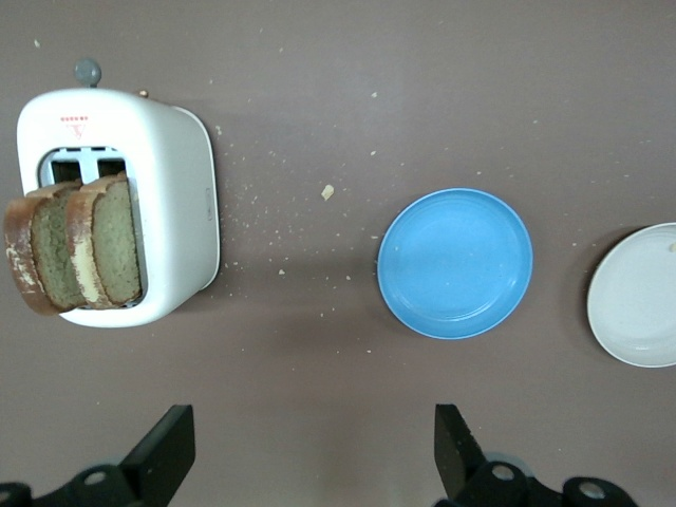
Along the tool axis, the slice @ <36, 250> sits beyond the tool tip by 15.2 centimetres.
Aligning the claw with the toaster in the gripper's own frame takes 21.4 centimetres left and 15.3 centimetres up.
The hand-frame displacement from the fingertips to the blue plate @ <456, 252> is 16.2 centimetres right, 3.6 centimetres up and 38.0 centimetres forward.
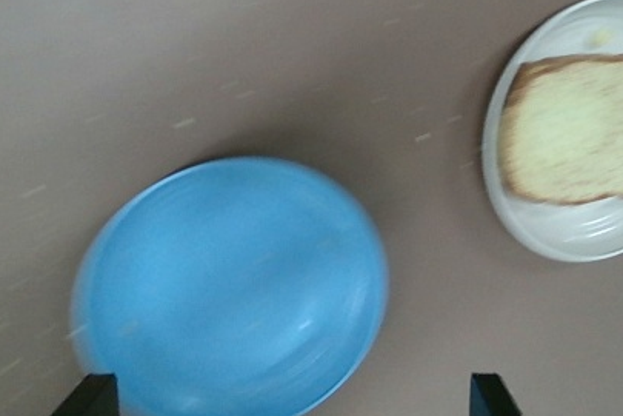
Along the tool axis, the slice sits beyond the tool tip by 27.4 centimetres.
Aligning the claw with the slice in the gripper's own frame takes 19.1 centimetres right and 6.6 centimetres up.
